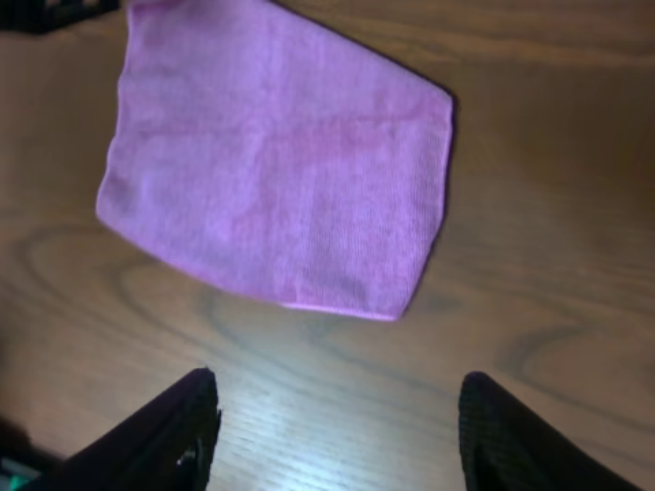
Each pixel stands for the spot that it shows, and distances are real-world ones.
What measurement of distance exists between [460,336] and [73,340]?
33.3 cm

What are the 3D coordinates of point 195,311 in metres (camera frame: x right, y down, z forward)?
(-0.108, 0.054, 0.366)

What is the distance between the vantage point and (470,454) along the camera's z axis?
0.093 m

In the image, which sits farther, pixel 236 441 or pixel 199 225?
pixel 199 225

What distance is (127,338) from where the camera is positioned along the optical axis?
0.381 metres

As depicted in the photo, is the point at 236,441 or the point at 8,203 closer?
the point at 236,441

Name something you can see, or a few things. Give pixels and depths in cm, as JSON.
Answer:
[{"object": "table", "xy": [613, 205], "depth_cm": 29.0}, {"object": "cloth", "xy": [272, 150], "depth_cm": 36.2}]

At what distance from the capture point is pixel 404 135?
329 mm

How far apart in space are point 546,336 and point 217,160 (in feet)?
0.937

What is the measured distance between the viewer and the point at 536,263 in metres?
0.298

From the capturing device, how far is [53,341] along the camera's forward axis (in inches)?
15.84

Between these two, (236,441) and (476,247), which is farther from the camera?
(236,441)

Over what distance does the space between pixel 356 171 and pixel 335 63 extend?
0.302ft

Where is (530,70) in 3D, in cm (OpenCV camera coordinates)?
(14.8, -12.8, 31.7)

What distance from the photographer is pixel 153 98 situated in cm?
40.3

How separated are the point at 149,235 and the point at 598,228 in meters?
0.347

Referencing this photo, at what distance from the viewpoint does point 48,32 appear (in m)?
0.273

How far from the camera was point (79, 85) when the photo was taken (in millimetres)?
434
